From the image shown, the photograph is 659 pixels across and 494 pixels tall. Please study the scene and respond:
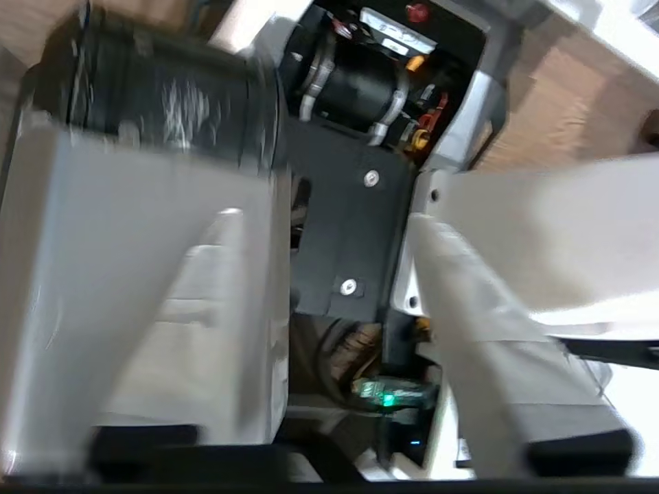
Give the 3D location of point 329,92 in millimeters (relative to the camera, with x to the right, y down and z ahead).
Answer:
(-2, -258, 762)

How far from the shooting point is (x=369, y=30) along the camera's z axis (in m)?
0.68

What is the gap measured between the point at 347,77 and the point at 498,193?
0.47m

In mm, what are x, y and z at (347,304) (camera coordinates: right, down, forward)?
(14, 48, 379)

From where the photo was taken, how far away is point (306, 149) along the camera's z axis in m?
0.35

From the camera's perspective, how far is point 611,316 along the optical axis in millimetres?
296

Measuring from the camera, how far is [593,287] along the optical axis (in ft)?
0.97

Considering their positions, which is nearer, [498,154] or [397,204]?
[397,204]

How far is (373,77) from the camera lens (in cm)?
76.3

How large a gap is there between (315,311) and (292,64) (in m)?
0.49

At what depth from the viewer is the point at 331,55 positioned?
72.4 centimetres

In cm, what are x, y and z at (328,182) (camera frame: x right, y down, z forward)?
(-0.2, -5.0, 35.8)

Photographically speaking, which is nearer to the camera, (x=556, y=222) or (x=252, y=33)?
(x=556, y=222)

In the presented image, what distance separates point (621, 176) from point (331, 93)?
0.55m

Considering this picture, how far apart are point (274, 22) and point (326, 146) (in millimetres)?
378

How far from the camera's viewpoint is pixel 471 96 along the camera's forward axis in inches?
30.62

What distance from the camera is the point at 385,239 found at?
0.39m

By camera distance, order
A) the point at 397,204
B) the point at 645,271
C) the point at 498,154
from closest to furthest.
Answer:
1. the point at 645,271
2. the point at 397,204
3. the point at 498,154

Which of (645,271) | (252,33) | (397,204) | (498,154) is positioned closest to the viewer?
(645,271)

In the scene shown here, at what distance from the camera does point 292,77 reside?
28.05 inches

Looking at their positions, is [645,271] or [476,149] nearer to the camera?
[645,271]

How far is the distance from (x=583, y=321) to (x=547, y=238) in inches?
2.30

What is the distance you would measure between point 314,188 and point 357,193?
0.04 meters
